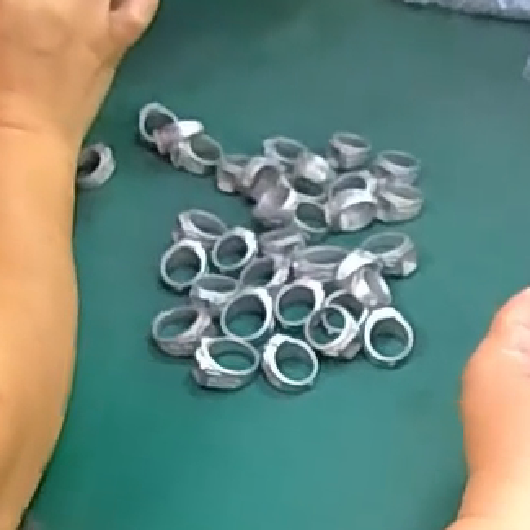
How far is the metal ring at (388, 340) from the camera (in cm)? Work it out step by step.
Opposite edges: (388, 306), (388, 367)
Real size ≈ 2.9 cm
Size in pixels = 367 - 306 = 61 px
Focal length ≈ 920 px
Distance from the camera = focal length × real size / size in pixels = 920 × 2.9 / 61 = 43.7 cm
